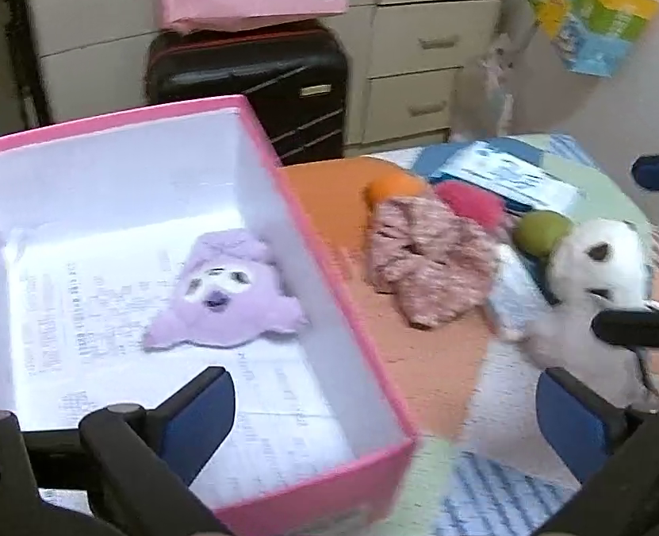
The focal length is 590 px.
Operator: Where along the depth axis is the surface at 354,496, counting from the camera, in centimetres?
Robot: It's about 25.4 centimetres away.
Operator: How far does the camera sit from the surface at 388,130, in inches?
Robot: Roughly 56.7 inches.
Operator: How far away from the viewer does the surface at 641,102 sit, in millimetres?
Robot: Depth: 952 millimetres.
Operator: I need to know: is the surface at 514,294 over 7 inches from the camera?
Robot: yes
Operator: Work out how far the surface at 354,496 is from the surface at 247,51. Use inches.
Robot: Best guess: 33.2 inches.
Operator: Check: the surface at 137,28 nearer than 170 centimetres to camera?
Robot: yes
